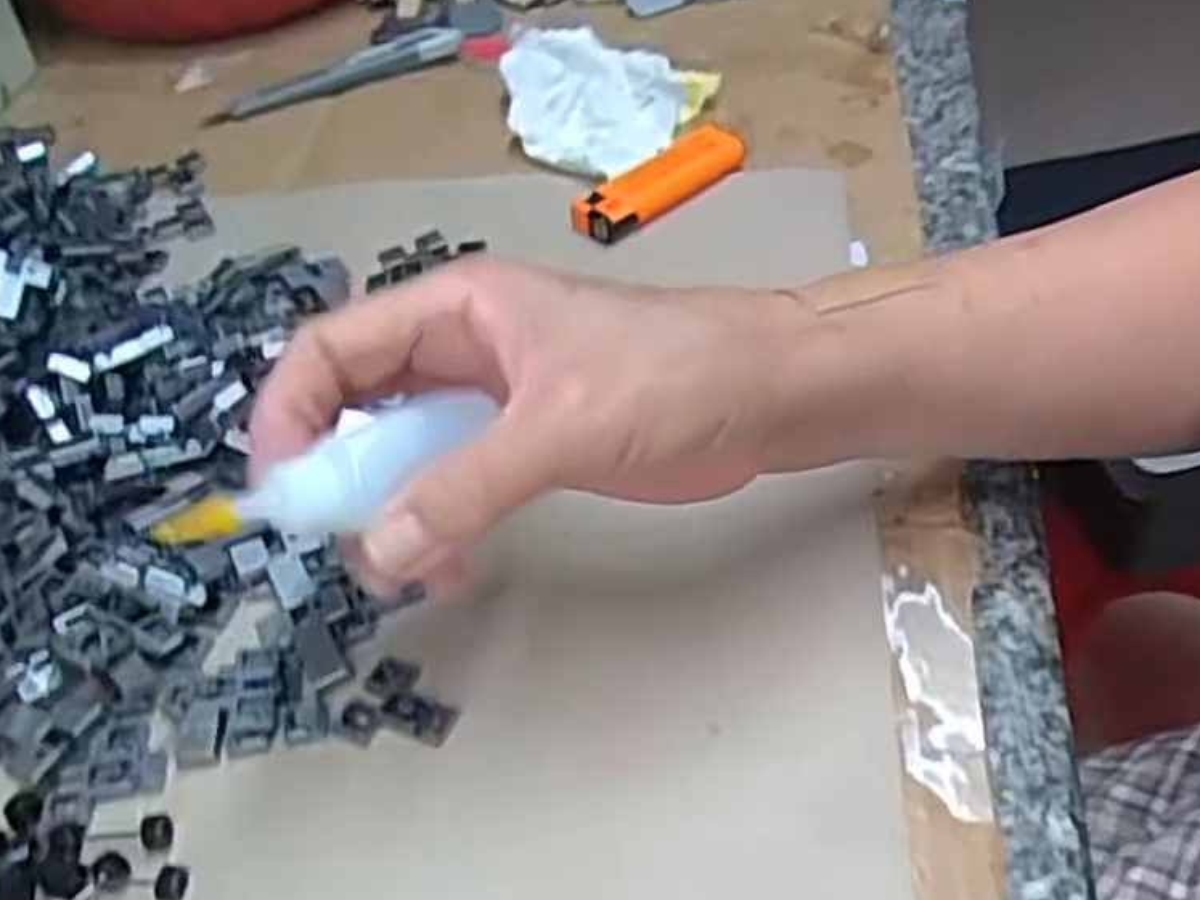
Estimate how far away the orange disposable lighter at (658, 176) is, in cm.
49.9
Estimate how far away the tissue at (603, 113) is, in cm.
54.6
